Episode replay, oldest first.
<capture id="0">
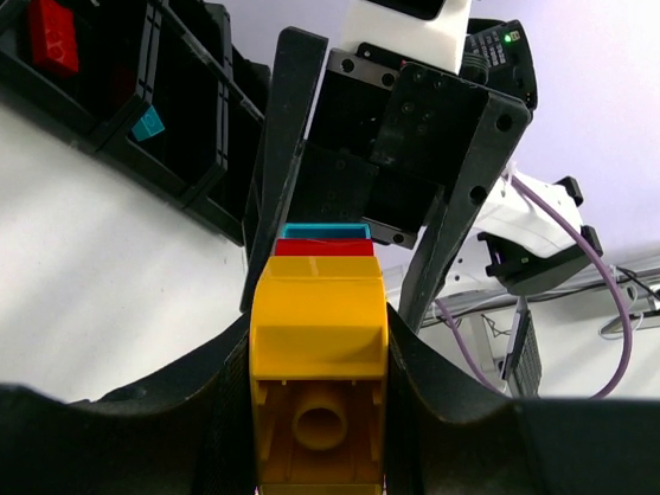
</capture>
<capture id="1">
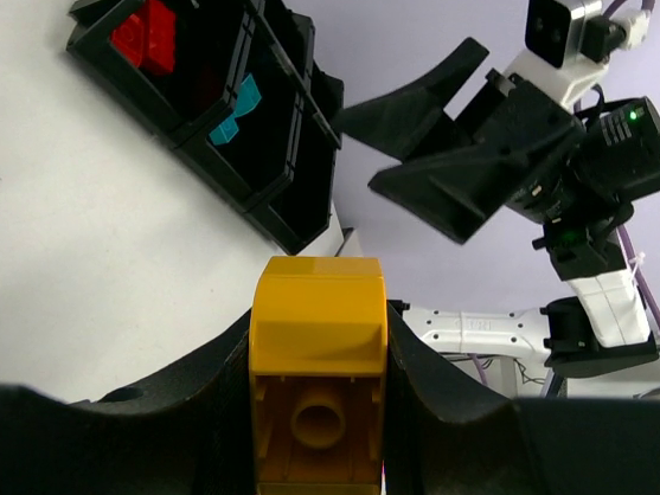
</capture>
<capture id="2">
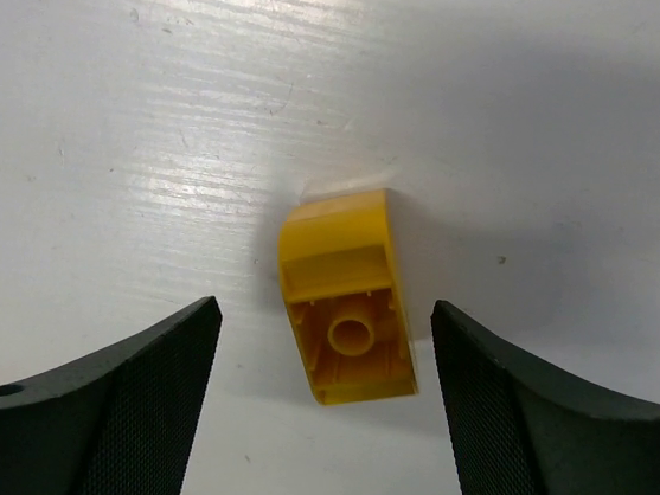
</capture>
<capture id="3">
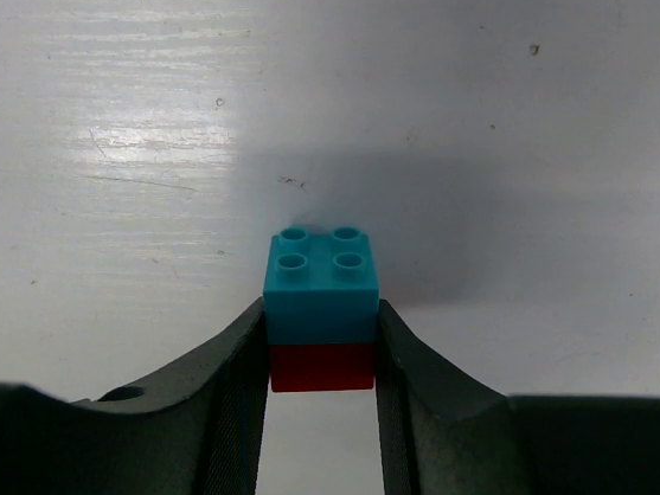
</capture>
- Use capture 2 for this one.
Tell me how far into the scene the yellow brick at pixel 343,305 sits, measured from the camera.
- 14 cm
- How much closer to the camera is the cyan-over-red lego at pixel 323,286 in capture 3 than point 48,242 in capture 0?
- 27 cm
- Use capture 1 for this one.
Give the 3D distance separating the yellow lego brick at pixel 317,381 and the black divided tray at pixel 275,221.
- 48 cm
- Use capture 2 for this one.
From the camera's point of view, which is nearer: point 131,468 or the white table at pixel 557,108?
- point 131,468
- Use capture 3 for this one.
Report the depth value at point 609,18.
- 12 cm
